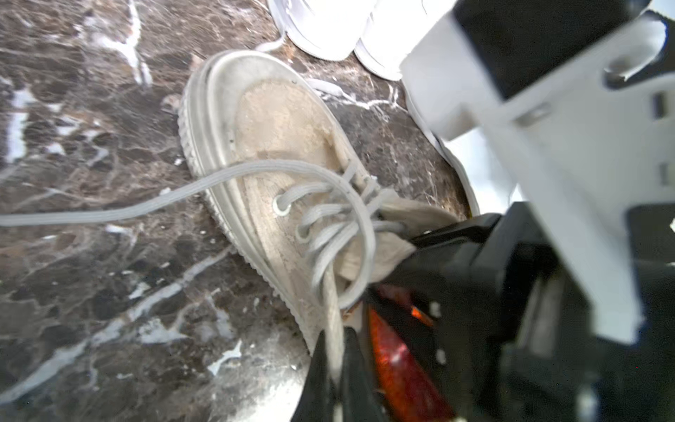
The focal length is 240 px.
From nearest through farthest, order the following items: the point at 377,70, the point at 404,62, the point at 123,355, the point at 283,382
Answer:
the point at 404,62
the point at 123,355
the point at 283,382
the point at 377,70

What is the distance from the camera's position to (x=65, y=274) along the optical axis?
110 millimetres

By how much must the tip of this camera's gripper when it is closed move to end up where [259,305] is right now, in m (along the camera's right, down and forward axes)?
(-0.044, 0.007, 0.049)

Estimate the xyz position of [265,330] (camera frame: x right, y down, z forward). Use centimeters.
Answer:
(-4.0, 7.1, 14.2)

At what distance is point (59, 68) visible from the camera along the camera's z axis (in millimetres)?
132

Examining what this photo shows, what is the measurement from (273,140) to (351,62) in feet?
0.603

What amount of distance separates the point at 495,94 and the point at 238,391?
166mm

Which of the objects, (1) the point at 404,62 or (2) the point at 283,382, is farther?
(2) the point at 283,382

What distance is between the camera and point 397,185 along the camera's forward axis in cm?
23.4

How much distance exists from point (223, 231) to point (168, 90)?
0.317 feet

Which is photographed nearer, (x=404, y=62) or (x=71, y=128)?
(x=404, y=62)

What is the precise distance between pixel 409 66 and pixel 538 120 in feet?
0.126

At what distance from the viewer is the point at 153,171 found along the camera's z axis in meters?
0.139

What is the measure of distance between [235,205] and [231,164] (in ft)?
0.059

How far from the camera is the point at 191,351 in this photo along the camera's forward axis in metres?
0.123

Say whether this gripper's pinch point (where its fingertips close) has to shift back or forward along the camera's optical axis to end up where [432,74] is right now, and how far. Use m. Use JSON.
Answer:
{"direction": "back", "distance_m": 0.024}

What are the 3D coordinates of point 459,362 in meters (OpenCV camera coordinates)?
(0.047, 0.054, 0.087)

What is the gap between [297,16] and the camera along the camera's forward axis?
0.667 feet

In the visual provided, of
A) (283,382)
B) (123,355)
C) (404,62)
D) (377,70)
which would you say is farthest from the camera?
(377,70)

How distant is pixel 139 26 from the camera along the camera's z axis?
0.526 ft

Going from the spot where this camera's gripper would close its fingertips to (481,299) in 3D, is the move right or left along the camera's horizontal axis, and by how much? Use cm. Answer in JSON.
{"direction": "right", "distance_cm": 4.7}

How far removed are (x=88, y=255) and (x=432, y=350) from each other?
0.170 meters

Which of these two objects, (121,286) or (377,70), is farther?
(377,70)

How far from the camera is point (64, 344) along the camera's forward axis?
0.340ft

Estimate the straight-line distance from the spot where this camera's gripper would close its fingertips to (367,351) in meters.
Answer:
0.078

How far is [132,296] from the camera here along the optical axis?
0.389 ft

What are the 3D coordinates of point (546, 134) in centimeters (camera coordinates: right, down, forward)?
(5.6, -1.7, 6.1)
